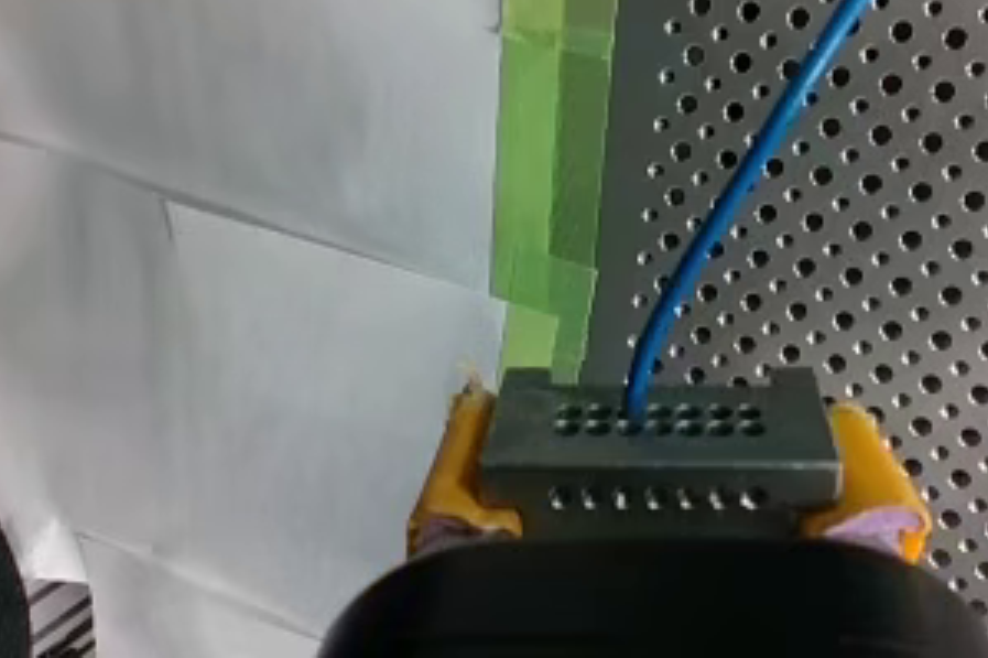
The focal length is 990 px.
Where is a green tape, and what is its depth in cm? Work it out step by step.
Pixel: (566, 137)
Opposite edges: (501, 113), (606, 123)
Size in pixels = √((606 − 501)² + (123 − 113)²) = 105 px
Physical size ≈ 4.8 cm
Distance = focal length × physical size / size in pixels = 990 × 4.8 / 105 = 45.3 cm
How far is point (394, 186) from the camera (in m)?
0.467
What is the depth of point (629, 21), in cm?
41.3
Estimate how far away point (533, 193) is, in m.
0.447
